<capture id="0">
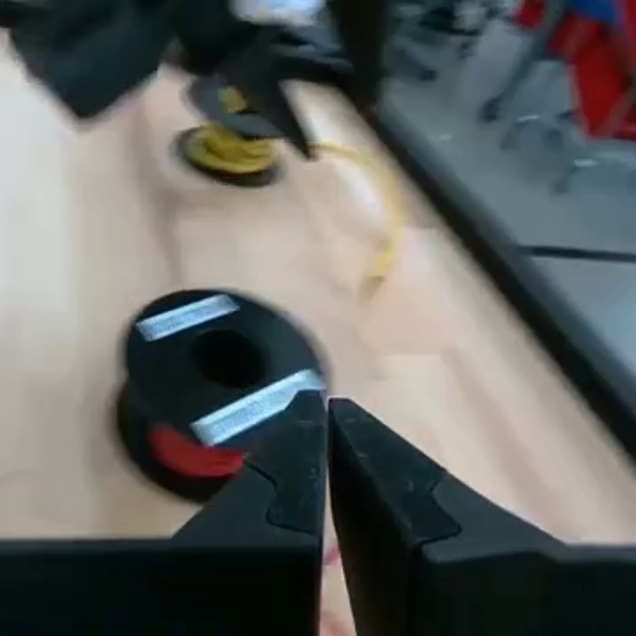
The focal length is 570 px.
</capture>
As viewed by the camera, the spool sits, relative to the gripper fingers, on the left.
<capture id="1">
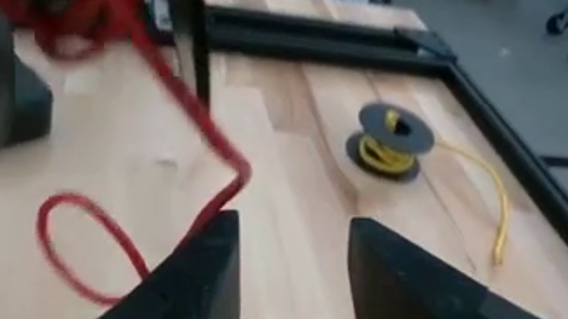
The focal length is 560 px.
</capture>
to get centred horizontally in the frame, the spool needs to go left.
